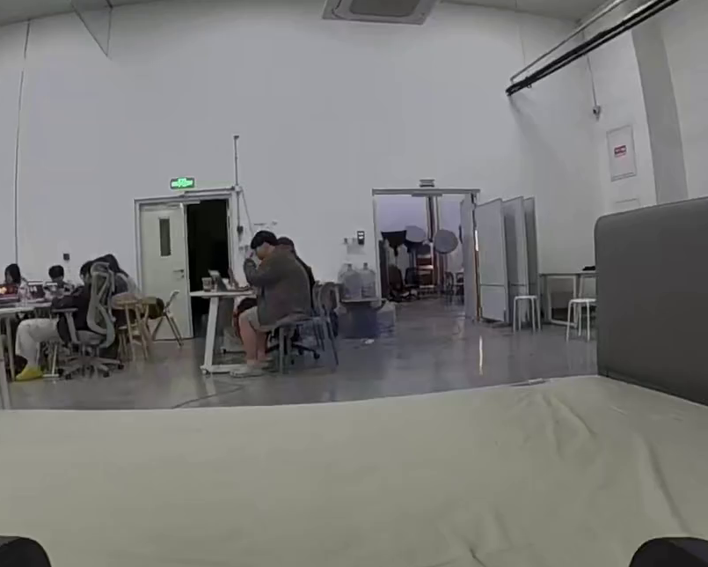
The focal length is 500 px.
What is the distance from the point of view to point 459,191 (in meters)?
7.750

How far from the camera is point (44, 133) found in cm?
650.9

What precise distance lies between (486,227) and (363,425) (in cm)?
656.3

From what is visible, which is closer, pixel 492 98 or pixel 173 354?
pixel 173 354

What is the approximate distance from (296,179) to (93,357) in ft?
13.039

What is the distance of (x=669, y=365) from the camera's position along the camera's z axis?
1.171 metres

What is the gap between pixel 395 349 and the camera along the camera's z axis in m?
5.756

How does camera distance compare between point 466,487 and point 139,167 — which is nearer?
point 466,487

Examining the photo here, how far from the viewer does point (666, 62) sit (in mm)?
6961

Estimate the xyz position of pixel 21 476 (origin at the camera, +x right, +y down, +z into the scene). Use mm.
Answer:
(-654, 380, 798)

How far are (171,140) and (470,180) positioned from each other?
183.66 inches

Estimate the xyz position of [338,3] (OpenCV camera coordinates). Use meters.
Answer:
(-0.124, -2.560, 4.129)

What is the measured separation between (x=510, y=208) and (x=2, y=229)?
7.562m

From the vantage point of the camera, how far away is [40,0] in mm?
5923

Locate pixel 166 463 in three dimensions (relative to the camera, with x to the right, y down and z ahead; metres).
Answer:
(-0.378, 0.365, 0.927)

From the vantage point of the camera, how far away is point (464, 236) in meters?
7.949

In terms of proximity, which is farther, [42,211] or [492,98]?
[492,98]

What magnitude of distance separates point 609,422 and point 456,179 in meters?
7.056

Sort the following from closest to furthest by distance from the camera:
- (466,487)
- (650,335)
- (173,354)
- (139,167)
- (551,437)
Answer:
(466,487) → (551,437) → (650,335) → (173,354) → (139,167)

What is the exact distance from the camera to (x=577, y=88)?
26.634 ft

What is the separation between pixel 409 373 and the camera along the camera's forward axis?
14.549 ft

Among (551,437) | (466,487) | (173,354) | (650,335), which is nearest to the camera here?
(466,487)

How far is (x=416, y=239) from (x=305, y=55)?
3.431 meters
